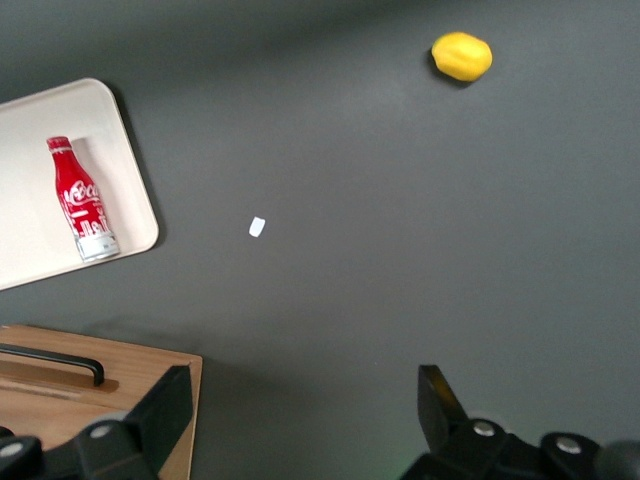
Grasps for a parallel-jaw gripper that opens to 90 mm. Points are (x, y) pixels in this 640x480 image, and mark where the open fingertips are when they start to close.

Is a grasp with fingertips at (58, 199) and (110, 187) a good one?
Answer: Yes

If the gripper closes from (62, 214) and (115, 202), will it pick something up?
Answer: Yes

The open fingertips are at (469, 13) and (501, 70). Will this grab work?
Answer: No

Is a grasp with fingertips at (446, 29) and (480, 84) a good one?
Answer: Yes

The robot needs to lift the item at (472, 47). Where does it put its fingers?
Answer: [[433, 39], [480, 81]]

